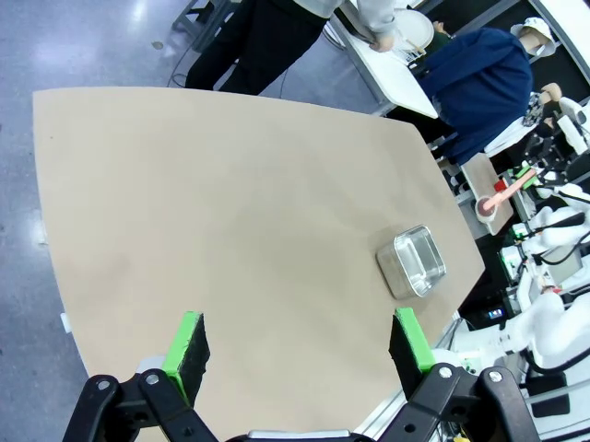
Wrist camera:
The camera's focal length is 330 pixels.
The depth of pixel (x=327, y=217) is 59.5 centimetres.
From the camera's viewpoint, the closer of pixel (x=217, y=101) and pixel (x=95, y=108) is pixel (x=95, y=108).
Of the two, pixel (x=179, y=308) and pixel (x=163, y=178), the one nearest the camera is pixel (x=179, y=308).
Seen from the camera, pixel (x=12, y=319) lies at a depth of 75.7 centimetres.
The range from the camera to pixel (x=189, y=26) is 169.5 centimetres.
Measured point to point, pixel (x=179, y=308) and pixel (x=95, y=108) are 28.9 centimetres apart.
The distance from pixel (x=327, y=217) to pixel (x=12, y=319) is 101.3 centimetres.
